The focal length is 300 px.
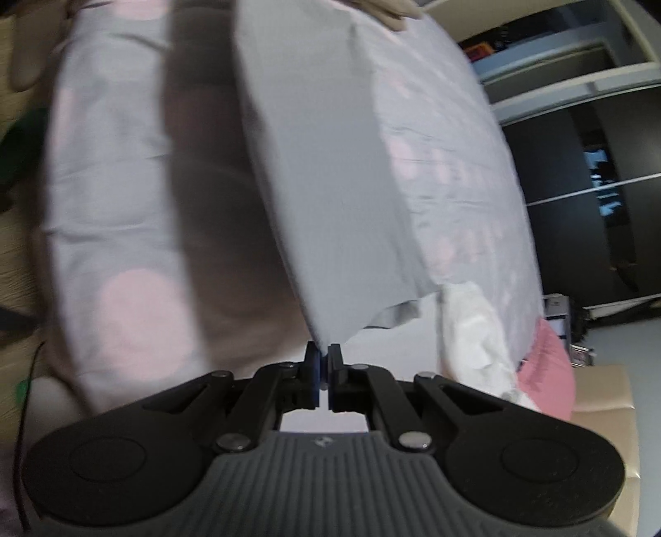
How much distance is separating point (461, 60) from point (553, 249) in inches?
67.66

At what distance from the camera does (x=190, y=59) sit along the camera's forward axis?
21.4 cm

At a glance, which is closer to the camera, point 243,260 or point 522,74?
point 243,260

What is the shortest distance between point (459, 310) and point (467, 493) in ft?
1.44

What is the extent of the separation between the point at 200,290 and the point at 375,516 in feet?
0.65

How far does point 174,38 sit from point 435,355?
1.671 feet

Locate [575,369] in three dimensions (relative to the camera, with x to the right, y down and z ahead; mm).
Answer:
(1511, 573, 1319)

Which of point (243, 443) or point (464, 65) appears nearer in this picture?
point (243, 443)

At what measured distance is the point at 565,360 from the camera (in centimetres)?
94.6

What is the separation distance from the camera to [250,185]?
0.25 m

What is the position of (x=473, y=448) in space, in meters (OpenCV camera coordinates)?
(0.031, 0.036, 0.051)

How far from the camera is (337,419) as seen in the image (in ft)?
0.84

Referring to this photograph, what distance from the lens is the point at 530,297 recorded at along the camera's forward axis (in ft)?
3.56

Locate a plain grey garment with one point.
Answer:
(330, 177)

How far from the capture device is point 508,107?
6.412 feet

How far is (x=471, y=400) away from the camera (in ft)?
0.23

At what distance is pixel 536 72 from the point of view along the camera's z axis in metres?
2.46

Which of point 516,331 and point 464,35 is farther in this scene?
point 464,35
